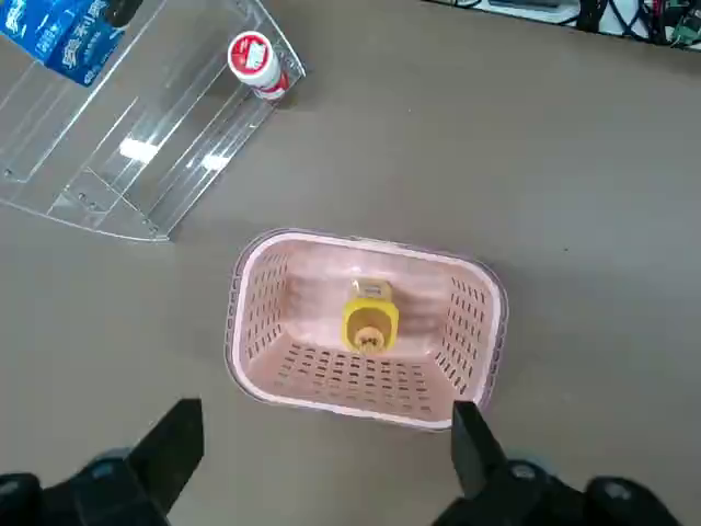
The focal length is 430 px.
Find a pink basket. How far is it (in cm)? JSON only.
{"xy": [288, 358], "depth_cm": 57.6}
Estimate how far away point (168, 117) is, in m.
0.605
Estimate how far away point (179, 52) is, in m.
0.593
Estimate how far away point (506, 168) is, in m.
0.605
